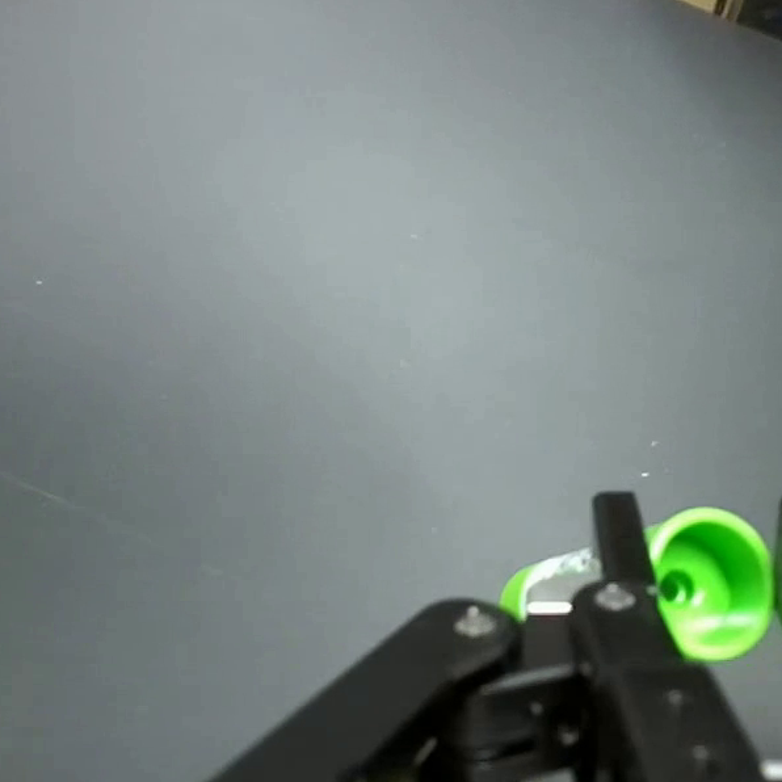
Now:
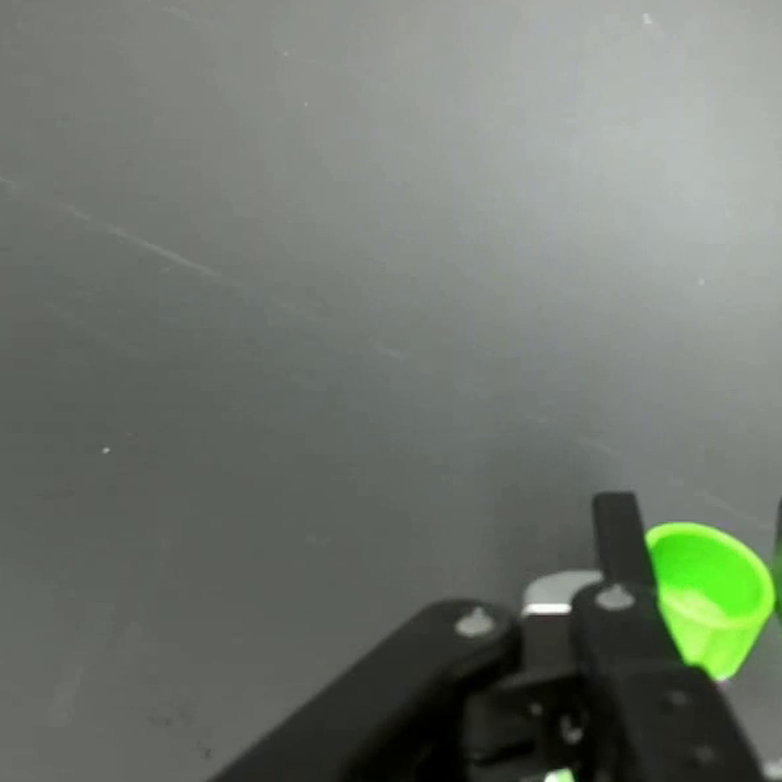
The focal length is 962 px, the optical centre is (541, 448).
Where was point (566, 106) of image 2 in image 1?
[349, 411]
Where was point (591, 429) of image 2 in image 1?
[356, 628]
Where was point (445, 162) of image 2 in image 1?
[263, 441]
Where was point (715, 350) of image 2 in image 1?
[443, 574]
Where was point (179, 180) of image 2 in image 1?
[62, 442]
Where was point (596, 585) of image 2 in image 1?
on the gripper
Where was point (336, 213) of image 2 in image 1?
[181, 471]
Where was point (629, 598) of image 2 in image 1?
on the gripper
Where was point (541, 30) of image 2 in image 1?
[335, 362]
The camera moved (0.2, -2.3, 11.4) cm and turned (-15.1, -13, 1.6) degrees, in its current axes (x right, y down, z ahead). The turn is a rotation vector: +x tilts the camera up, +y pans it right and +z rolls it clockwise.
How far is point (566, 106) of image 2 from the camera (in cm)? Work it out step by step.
Same point in image 1: (349, 411)
Lens distortion: small
Without the rotation = (349, 411) rotated by (15.1, 13, -1.6) degrees = (563, 153)
Disparity in y = 153 − 106 = 47 px
Pixels from centre = 153 − 448 = -295 px
Depth = (focal length × move down − pixels from centre × move ahead) ÷ disparity = (962 × (-2.3) − (-295) × 11.4) ÷ 47 = (-2212.6 − (-3363)) ÷ 47 = 1150.4 ÷ 47 = 24.5 cm
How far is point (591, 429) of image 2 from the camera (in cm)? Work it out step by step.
Same point in image 1: (356, 628)
Lens distortion: small
Without the rotation = (356, 628) rotated by (15.1, 13, -1.6) degrees = (580, 372)
Disparity in y = 372 − 429 = -57 px
Pixels from centre = 372 − 448 = -76 px
Depth = (focal length × move down − pixels from centre × move ahead) ÷ disparity = (962 × (-2.3) − (-76) × 11.4) ÷ (-57) = (-2212.6 − (-866.4)) ÷ (-57) = -1346.2 ÷ (-57) = 23.6 cm
